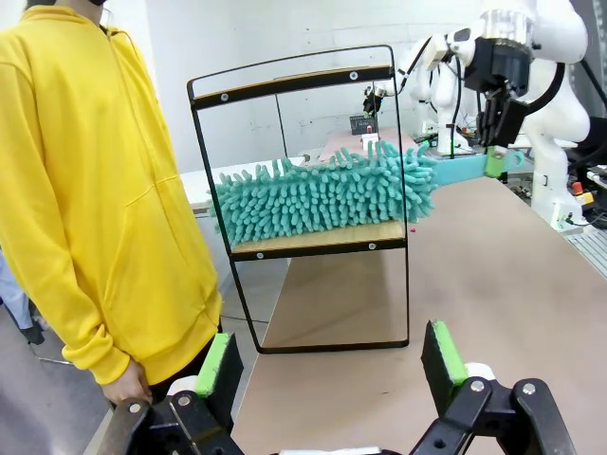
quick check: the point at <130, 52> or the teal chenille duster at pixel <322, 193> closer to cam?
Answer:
the teal chenille duster at pixel <322, 193>
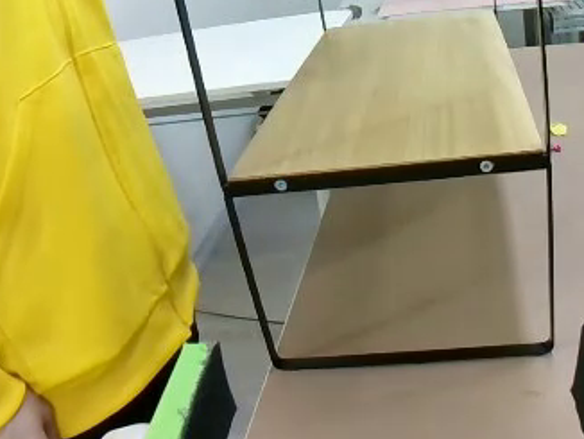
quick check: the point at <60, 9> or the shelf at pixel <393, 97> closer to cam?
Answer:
the shelf at pixel <393, 97>
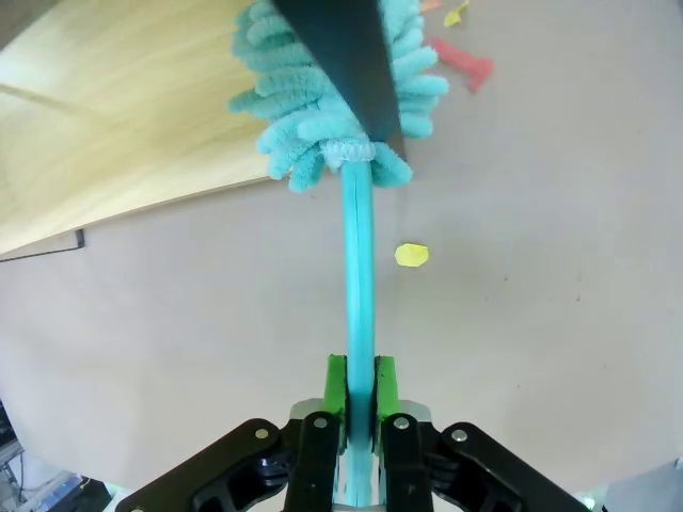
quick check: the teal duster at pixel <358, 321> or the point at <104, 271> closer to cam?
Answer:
the teal duster at pixel <358, 321>
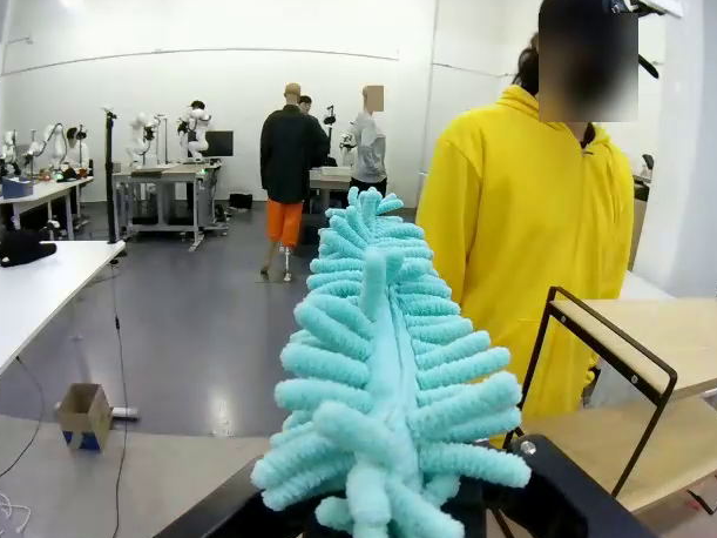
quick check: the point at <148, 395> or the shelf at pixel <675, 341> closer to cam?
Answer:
the shelf at pixel <675, 341>
